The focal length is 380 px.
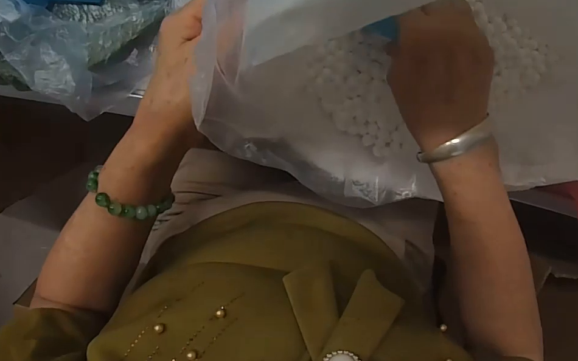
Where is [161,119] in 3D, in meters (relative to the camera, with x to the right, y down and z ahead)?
(-0.076, -0.037, 0.214)

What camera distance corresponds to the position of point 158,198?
268mm

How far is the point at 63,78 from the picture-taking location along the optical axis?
235mm

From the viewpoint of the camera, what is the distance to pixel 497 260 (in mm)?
234

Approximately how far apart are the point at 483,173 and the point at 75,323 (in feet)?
0.986

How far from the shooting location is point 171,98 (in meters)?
0.210

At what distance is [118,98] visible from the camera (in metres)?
0.276

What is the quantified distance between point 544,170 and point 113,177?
1.112 feet

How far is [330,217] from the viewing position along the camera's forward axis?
34.8cm

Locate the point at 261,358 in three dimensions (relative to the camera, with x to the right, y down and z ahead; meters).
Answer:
(-0.014, 0.095, 0.184)

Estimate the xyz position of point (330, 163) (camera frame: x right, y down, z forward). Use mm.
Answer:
(33, -14, 302)

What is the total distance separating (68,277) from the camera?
0.245 m

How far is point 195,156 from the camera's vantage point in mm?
412

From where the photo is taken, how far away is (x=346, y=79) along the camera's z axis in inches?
12.16
